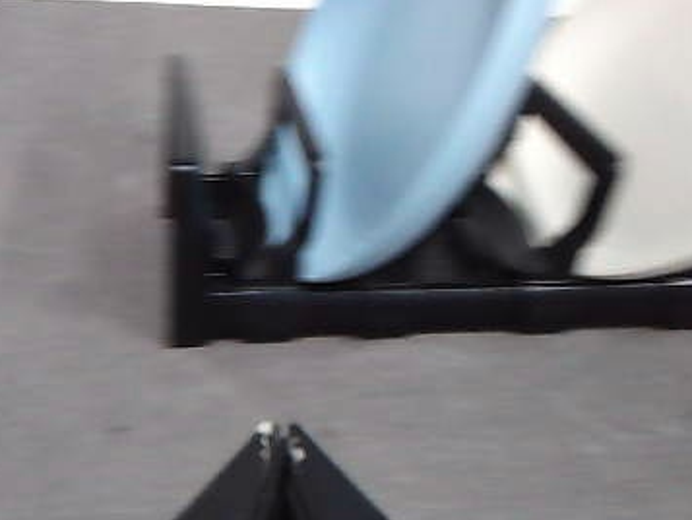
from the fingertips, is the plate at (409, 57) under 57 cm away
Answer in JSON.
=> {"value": true}
